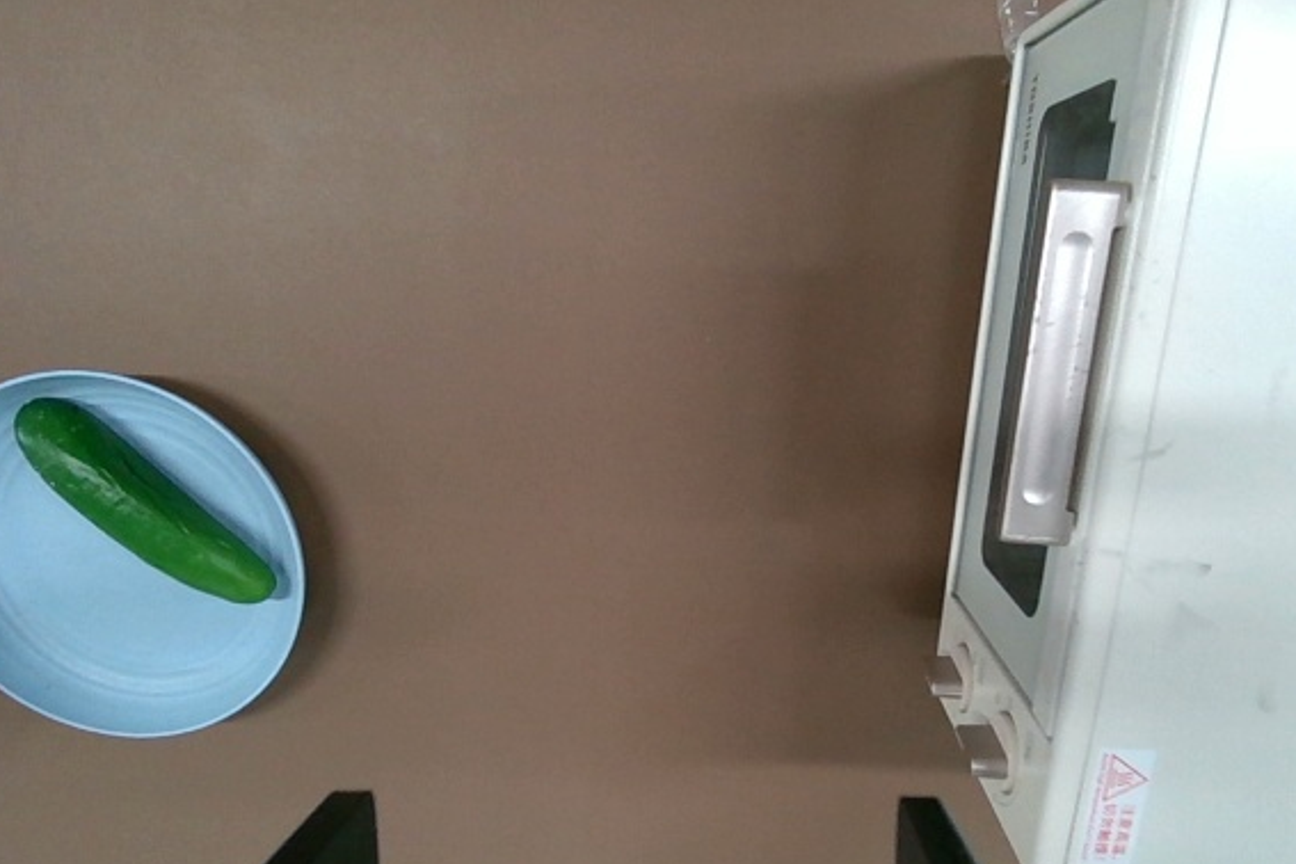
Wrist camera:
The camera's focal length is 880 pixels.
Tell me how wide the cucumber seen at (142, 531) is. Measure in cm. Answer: 4.2 cm
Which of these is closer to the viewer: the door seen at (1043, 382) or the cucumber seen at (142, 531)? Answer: the door
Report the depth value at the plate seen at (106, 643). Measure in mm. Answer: 551 mm
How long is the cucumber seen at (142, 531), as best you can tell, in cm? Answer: 16.1 cm
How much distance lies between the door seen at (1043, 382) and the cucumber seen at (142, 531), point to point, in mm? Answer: 482 mm
